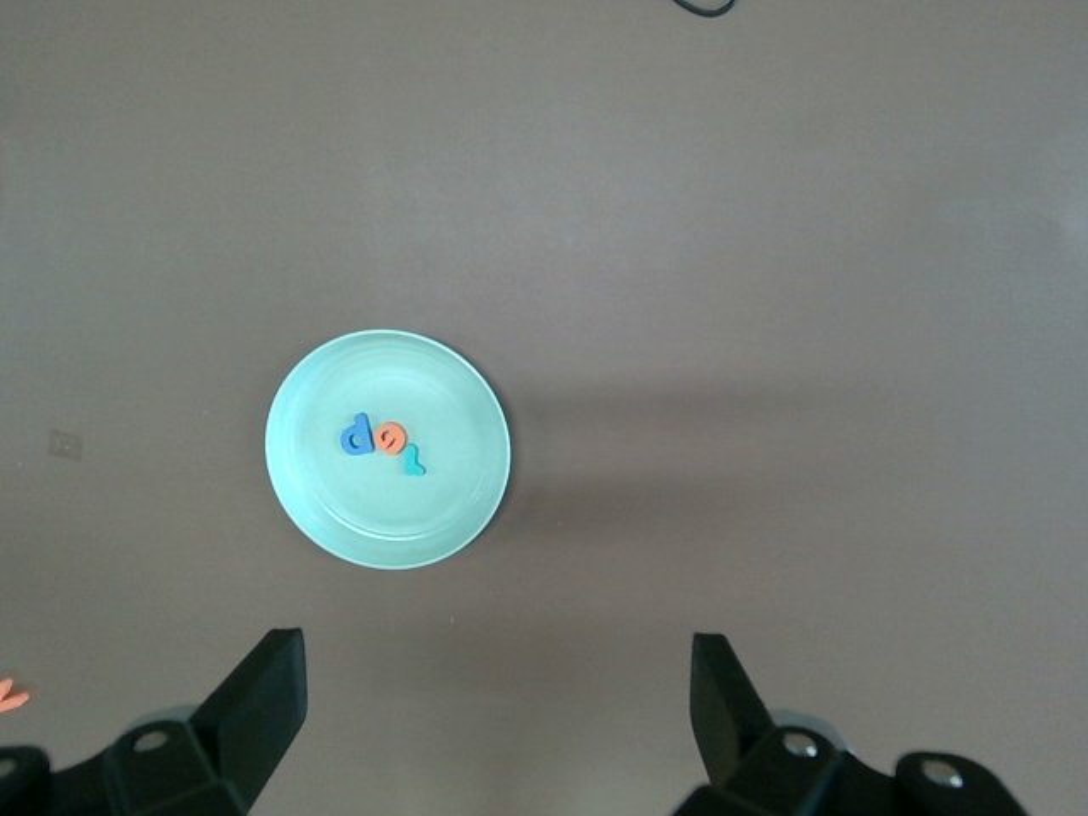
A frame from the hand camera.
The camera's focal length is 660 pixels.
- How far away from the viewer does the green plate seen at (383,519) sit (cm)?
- 55.7 centimetres
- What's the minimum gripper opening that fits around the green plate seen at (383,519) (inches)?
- 7.9 inches
